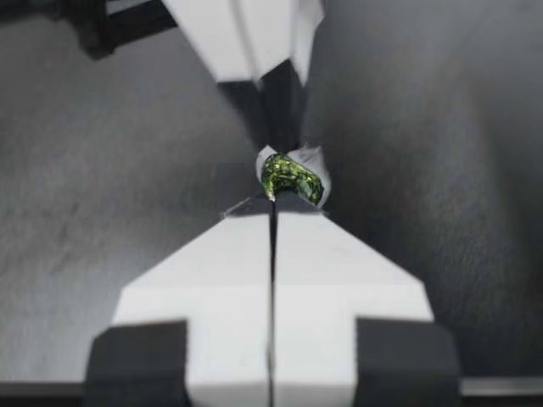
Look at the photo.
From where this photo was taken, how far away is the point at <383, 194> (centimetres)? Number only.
38.0
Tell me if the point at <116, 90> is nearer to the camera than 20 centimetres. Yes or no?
no
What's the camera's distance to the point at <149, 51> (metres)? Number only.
0.485
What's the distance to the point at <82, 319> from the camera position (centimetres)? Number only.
38.4
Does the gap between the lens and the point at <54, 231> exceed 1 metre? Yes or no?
no
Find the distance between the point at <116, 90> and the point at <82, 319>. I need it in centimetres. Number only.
20.3
